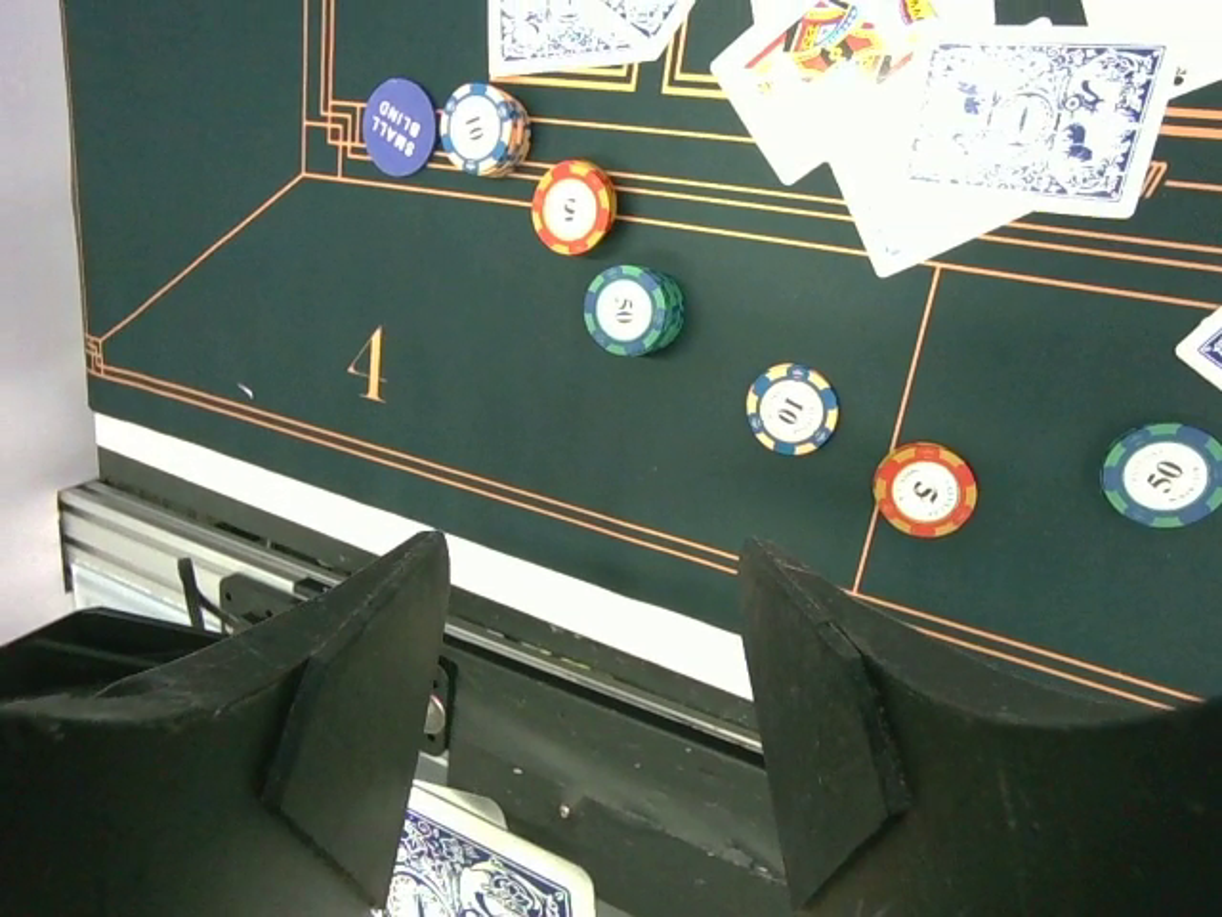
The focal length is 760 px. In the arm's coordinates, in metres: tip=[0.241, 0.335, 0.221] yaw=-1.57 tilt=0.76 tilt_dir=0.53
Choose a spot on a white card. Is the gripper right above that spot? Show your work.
White card: at (1198, 348)
Spot straight below the gripper: (803, 402)
Offset right in the image ≈ 0.141 m
Offset up in the image ≈ 0.029 m
Image right, in the arm's axes = (cos(yaw), sin(yaw)) = (cos(-1.57), sin(-1.57)) = (0.001, -1.000)
Image up, in the arm's axes = (-sin(yaw), cos(yaw)) = (1.000, 0.001)
Move = offset right × image right + offset up × image up = 0.141 × (0.001, -1.000) + 0.029 × (1.000, 0.001) = (0.029, -0.141) m
New position = tip + move = (0.241, 0.335) + (0.029, -0.141) = (0.270, 0.194) m
Length of the move = √(0.029² + (-0.141)²) = 0.144 m
Lined up (within 0.02 m)? 0.144 ≥ 0.02, so no
